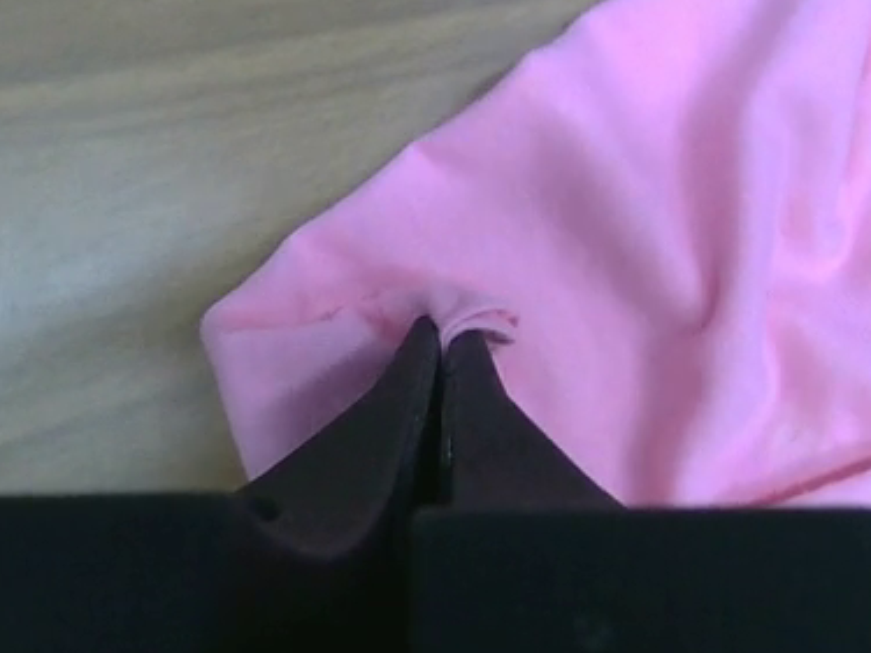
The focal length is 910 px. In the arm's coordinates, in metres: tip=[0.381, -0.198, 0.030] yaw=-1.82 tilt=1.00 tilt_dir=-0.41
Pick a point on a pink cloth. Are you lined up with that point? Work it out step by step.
Pink cloth: pixel (841, 217)
Where the gripper would land, going straight down: (436, 341)
Gap right in the image ≈ 0.079 m
Gap up in the image ≈ 0.023 m
Image right, in the arm's axes = (cos(yaw), sin(yaw)) = (cos(-1.82), sin(-1.82)) = (-0.247, -0.969)
Image up, in the arm's axes = (-sin(yaw), cos(yaw)) = (0.969, -0.247)
Move = gap right × image right + gap up × image up = 0.079 × (-0.247, -0.969) + 0.023 × (0.969, -0.247) = (0.003, -0.082) m
New position = tip + move = (0.381, -0.198) + (0.003, -0.082) = (0.384, -0.280) m
Distance to move = √(0.003² + (-0.082)²) = 0.082 m
Lined up (within 0.02 m)? 0.082 ≥ 0.02, so no
